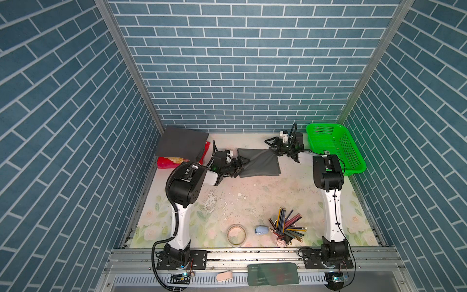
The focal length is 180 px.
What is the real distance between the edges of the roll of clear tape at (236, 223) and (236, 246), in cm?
9.3
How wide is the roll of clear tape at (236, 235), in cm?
9.1
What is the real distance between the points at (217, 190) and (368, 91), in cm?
96.3
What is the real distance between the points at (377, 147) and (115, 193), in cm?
125.0
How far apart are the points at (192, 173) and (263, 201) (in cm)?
45.2
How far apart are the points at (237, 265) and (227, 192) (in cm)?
33.0
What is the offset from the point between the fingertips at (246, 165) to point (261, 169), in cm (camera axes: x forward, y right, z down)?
1.5, 8.7, 2.5
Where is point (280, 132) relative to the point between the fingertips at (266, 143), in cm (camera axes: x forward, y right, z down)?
-0.9, 8.3, -7.2
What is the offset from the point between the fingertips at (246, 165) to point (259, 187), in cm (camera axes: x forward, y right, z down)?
-3.4, 6.8, 11.8
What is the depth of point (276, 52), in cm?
86.4
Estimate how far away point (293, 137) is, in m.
0.945
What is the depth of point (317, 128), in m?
1.179
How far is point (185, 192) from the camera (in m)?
0.559
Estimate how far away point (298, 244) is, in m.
0.797
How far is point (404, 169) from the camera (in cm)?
73.3
